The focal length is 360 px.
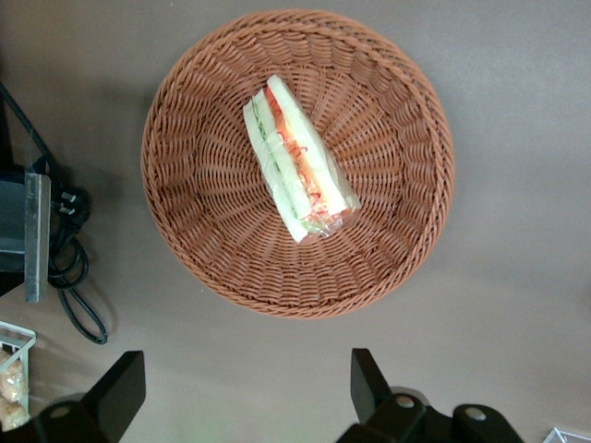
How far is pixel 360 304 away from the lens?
1.219ft

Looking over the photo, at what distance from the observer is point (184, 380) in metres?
0.524

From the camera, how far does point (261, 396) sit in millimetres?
517

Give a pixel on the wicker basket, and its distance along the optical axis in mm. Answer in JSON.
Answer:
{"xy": [406, 231], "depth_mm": 356}

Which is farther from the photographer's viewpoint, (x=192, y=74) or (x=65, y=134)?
(x=65, y=134)

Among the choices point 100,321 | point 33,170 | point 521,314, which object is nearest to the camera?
point 33,170

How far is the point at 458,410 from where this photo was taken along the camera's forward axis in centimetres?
10.3

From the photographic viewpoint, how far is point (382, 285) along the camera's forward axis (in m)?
0.358

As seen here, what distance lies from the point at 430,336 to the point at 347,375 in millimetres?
124

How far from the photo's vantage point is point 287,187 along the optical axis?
27.4 centimetres

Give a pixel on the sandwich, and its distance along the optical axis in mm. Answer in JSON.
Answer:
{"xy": [297, 161], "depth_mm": 277}

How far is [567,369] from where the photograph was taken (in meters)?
0.440

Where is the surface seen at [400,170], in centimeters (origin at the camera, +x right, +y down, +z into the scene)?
(10.2, -5.6, 35.7)

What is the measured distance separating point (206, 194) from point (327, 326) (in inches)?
8.77

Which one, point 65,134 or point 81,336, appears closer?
point 65,134

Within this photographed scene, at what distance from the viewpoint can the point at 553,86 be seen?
32.6 centimetres

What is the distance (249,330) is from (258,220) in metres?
0.167

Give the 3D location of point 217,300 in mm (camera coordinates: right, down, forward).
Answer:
(-104, 95, 462)

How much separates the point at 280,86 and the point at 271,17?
0.171 ft
